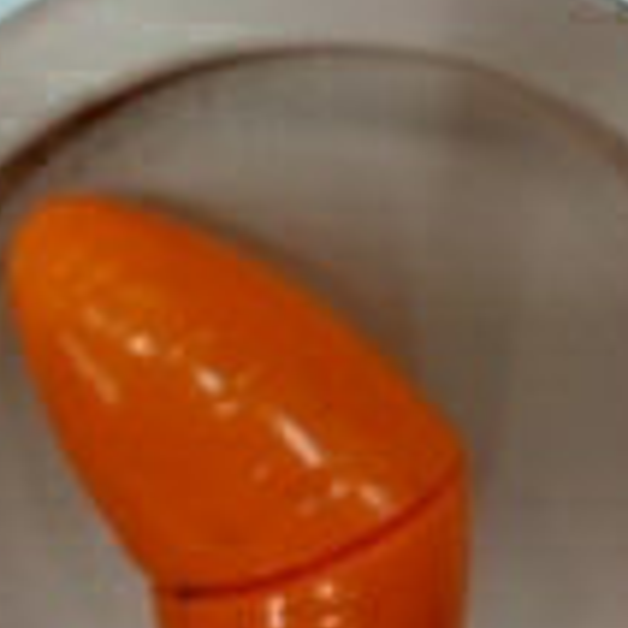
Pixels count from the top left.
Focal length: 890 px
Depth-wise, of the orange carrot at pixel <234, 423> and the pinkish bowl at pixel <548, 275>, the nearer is the orange carrot.
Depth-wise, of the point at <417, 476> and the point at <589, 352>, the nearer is the point at <417, 476>.
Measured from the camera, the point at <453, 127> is 10.2 centimeters away.
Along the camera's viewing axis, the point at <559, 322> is 10.8 centimeters out.
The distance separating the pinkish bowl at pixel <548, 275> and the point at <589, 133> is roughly 1.7 centimeters.
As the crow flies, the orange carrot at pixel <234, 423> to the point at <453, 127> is 4.4 centimeters.
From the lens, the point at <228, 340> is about 8.7 centimeters away.
